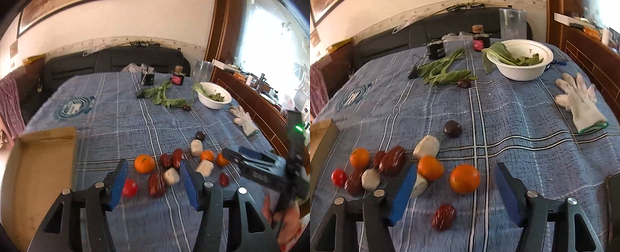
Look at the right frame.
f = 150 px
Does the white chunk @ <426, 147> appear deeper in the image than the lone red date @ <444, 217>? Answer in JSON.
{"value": true}
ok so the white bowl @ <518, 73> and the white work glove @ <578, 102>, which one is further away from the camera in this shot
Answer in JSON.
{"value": "white bowl"}
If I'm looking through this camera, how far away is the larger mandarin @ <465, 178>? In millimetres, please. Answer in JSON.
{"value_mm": 145}
